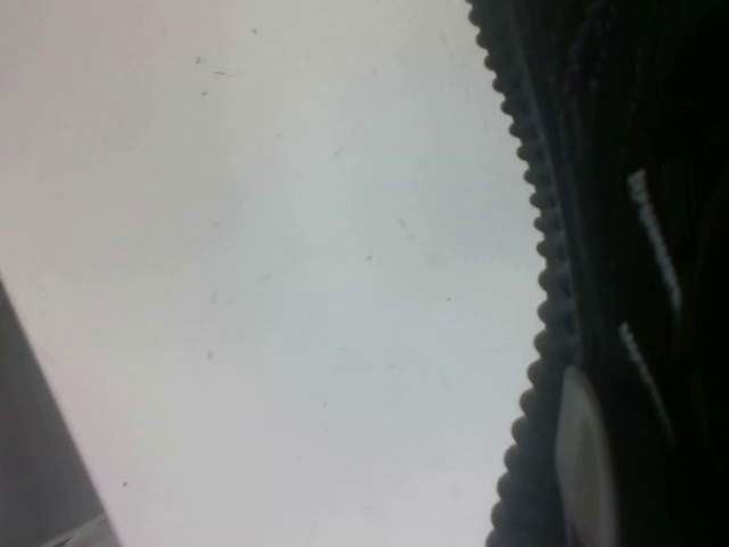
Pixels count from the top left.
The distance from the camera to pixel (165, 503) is 33 centimeters.
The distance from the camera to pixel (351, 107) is 35 centimeters.
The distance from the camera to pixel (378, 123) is 36 centimeters.
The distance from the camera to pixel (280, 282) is 34 centimeters.
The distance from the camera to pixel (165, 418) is 33 centimeters.
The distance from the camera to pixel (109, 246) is 33 centimeters.
